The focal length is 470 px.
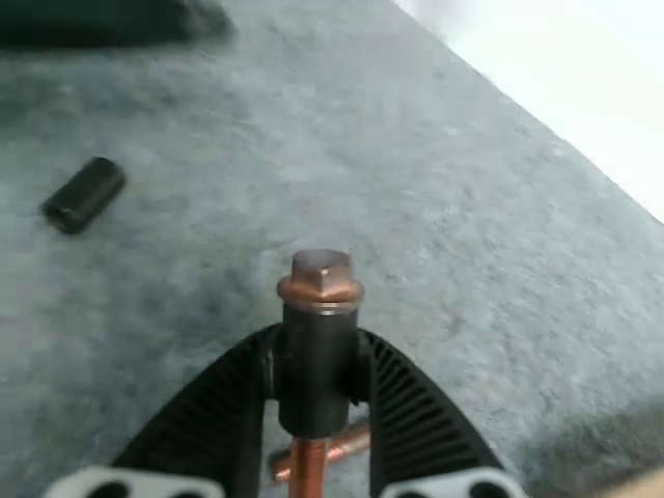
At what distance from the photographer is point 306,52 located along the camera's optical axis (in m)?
0.351

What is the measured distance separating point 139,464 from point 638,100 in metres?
0.435

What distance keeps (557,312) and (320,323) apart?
223mm

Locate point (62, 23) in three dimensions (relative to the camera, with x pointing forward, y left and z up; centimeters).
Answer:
(26.9, 16.2, 13.0)

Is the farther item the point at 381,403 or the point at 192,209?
the point at 192,209

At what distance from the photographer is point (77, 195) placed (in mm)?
193

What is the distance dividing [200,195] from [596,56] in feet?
1.121

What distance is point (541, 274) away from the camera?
0.300m

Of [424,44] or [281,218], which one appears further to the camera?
[424,44]

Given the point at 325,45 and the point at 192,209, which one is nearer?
the point at 192,209

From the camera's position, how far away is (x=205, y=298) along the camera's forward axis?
0.672ft

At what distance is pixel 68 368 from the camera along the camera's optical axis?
168 mm

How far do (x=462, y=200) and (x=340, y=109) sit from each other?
0.105 metres

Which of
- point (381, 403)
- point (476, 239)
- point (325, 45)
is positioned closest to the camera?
point (381, 403)

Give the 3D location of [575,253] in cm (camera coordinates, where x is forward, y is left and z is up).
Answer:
(32.8, -16.1, -0.3)

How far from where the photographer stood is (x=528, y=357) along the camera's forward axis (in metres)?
0.255

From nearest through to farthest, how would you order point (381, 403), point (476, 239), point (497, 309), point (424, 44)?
1. point (381, 403)
2. point (497, 309)
3. point (476, 239)
4. point (424, 44)

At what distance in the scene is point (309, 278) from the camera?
0.111m

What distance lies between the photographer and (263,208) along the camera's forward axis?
24.6 centimetres

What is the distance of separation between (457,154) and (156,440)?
12.14 inches

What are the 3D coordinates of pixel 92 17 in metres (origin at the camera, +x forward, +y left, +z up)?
(0.282, 0.152, 0.140)

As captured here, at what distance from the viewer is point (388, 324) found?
0.763 feet

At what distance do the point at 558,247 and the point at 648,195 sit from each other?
142mm
